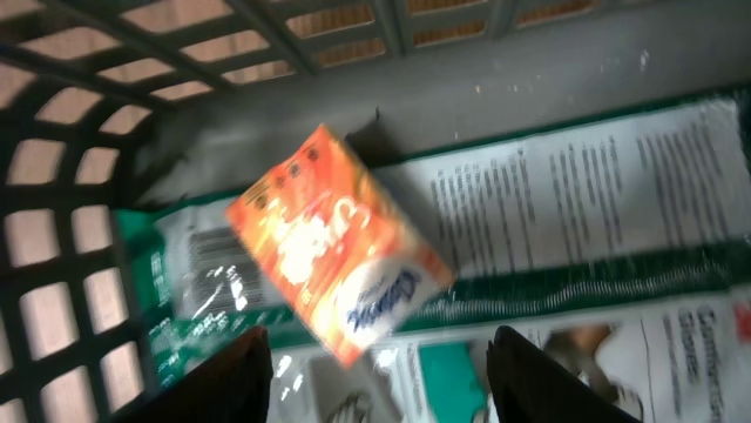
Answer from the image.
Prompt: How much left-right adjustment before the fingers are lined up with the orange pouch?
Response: left 9 millimetres

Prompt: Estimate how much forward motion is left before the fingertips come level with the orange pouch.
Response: 39 millimetres

